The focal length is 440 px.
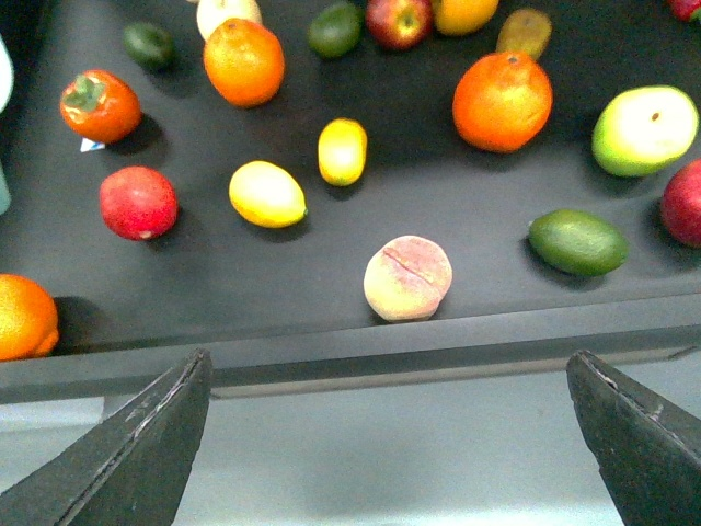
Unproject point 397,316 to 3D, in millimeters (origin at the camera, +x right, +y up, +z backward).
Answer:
(41, -42, -389)

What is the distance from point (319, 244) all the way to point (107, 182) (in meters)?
0.237

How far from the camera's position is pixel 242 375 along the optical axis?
39.2 centimetres

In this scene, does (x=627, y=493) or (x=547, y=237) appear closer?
(x=627, y=493)

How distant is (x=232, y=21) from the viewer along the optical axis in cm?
51.0

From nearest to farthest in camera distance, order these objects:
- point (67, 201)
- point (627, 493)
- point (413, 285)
1. point (627, 493)
2. point (413, 285)
3. point (67, 201)

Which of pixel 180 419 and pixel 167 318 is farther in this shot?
pixel 167 318

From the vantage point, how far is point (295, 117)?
0.553 metres

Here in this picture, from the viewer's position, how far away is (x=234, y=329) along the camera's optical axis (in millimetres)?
460

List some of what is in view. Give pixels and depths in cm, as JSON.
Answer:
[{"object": "smaller yellow oval fruit", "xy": [342, 151], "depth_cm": 47.4}, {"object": "peach", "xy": [408, 279], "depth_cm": 38.9}, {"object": "lemon", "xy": [268, 194], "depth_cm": 45.5}, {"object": "shelf", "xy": [460, 219], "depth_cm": 46.5}, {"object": "red fruit", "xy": [138, 202], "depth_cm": 46.1}]

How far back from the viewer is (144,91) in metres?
0.614

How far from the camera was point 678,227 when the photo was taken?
15.47 inches

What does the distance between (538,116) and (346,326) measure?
28.6 centimetres

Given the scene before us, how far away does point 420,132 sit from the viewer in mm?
515

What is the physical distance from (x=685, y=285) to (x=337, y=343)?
32.9 centimetres

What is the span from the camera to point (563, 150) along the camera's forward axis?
476 mm

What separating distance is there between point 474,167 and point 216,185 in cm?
30.6

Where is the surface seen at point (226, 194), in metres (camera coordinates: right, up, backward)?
(-0.150, 0.089, -0.525)
